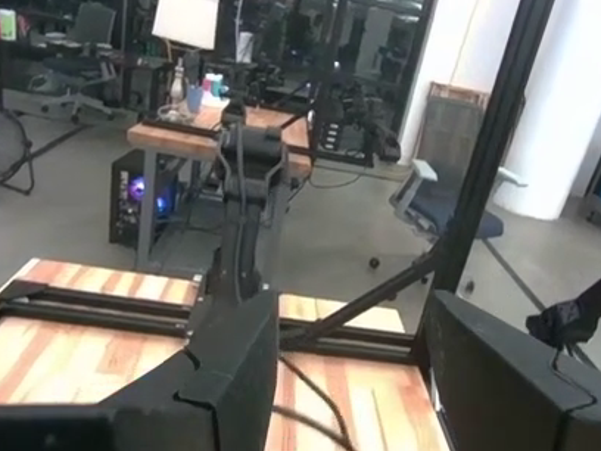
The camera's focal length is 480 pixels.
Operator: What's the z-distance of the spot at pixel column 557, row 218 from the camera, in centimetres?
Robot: Around 448.9 cm.
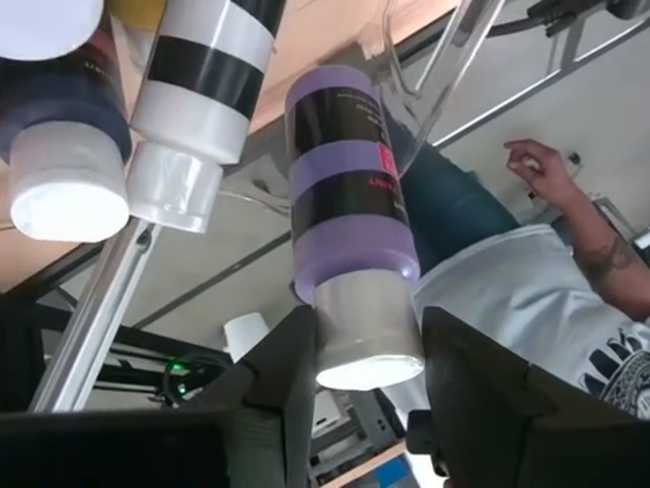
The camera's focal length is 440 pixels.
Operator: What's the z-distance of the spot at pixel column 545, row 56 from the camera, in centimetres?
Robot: Around 167.9 cm.
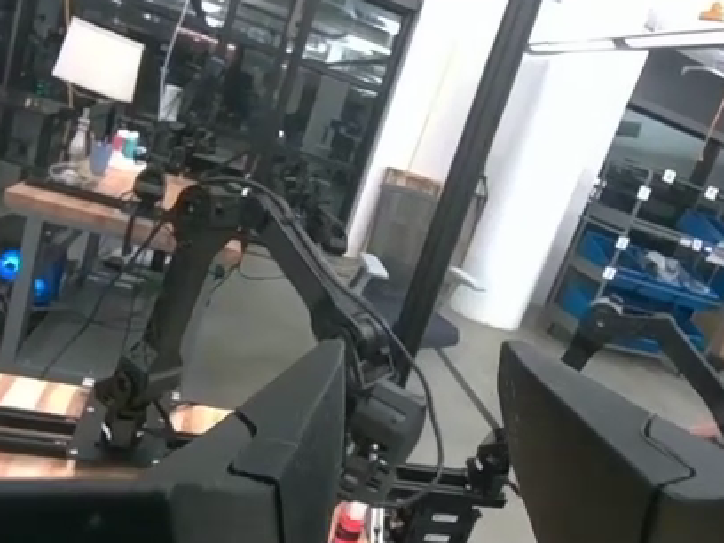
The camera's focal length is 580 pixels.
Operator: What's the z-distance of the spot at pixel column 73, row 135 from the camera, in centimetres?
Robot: Around 214.0 cm.
